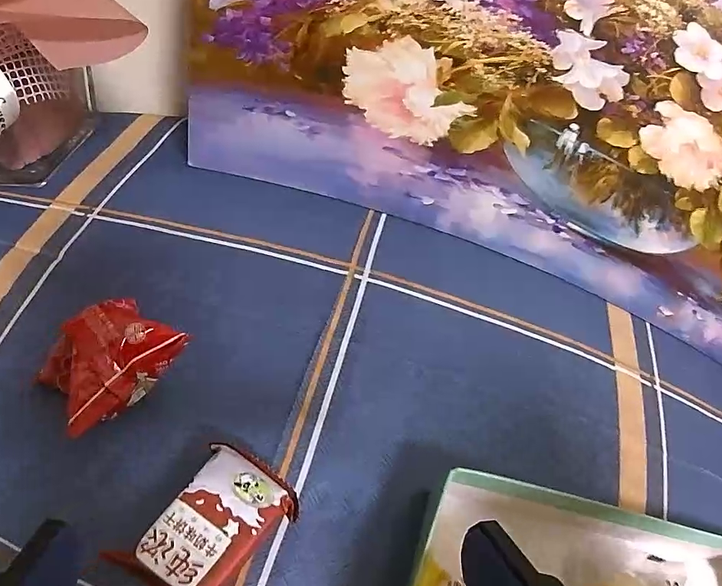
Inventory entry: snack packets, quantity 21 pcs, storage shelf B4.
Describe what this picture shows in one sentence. A crumpled red packet, a red and white snack packet and part of an open box lie on a cloth with crossing stripes, with a painting of flowers in a glass bowl behind them.
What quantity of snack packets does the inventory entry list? The entry lists 21 pcs of snack packets.
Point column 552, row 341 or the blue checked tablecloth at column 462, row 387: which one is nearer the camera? the blue checked tablecloth at column 462, row 387
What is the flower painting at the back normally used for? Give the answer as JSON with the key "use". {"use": "decorating a room"}
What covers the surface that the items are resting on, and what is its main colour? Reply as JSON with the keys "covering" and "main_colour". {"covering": "tablecloth", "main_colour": "blue"}
